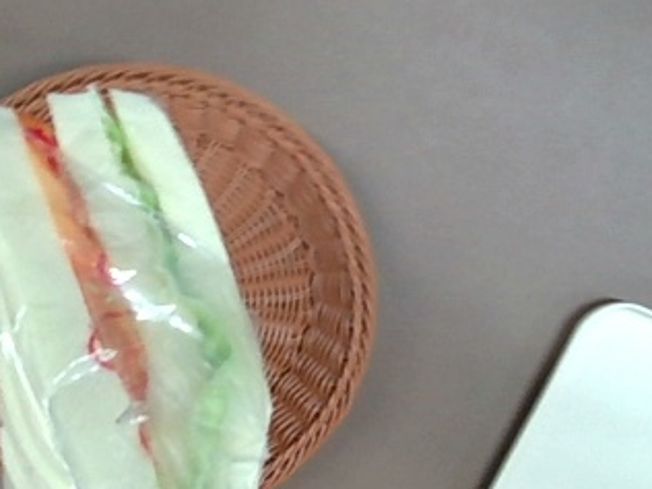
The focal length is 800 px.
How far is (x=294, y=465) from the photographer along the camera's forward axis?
1.696 ft

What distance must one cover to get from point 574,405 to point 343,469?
172mm

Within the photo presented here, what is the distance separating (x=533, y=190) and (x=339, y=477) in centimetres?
24.5

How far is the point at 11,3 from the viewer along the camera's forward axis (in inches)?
19.48

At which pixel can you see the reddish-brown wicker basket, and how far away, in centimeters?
(306,225), 52.3 centimeters

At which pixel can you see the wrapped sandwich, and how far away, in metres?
(120, 343), 0.150 metres

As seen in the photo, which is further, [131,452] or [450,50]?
[450,50]

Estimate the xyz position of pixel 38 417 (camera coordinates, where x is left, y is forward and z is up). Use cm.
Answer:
(5.3, 14.2, -3.2)

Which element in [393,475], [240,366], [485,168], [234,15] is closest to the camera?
[240,366]

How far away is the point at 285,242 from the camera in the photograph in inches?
20.93

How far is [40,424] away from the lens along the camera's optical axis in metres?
0.142

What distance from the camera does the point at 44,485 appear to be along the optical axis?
0.139 meters

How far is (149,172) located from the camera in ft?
0.605

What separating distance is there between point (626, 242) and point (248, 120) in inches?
10.98

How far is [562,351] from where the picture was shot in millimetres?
577

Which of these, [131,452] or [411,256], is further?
[411,256]

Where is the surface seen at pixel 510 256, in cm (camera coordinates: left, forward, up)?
(-12.6, 56.2, -0.9)

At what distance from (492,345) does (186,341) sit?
447 mm

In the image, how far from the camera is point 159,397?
145 mm
